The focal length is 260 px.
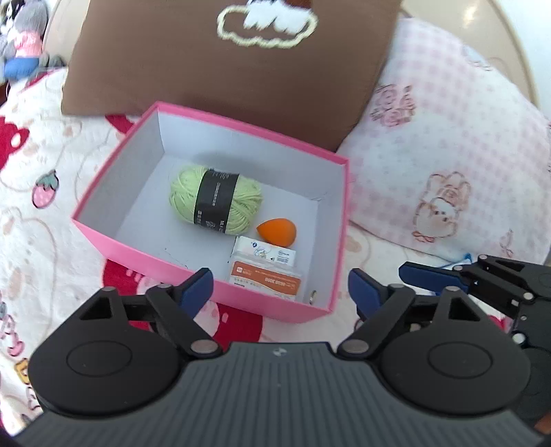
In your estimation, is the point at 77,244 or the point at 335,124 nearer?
the point at 77,244

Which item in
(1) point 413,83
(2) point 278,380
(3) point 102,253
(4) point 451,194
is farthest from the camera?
(4) point 451,194

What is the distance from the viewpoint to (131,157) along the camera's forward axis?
0.979 feet

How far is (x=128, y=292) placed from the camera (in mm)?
274

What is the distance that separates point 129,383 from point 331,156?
32.7cm

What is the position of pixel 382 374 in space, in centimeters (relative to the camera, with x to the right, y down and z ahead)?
(2.5, 3.9, 4.9)

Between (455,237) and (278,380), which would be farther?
(455,237)

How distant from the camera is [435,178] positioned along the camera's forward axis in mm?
359

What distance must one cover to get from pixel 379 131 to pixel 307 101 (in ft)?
0.405

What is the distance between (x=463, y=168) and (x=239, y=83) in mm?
394

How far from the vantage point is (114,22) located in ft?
1.009

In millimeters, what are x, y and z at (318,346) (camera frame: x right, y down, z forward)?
(10, 36, 61)

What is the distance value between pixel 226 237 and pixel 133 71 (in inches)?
13.44

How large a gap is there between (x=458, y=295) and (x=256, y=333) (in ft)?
0.864

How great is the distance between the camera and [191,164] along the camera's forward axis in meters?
0.399

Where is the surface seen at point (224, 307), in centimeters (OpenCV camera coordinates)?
(-6.8, 11.9, 30.2)

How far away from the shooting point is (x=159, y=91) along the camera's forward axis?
0.378 meters

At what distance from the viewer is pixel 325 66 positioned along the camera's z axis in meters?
0.333

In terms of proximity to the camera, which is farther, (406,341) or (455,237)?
(455,237)

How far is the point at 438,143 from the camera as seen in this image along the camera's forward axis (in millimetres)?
341

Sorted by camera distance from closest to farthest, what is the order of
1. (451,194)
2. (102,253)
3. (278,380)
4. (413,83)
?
1. (278,380)
2. (102,253)
3. (413,83)
4. (451,194)

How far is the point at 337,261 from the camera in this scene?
0.849 ft

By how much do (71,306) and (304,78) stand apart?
18.13 inches
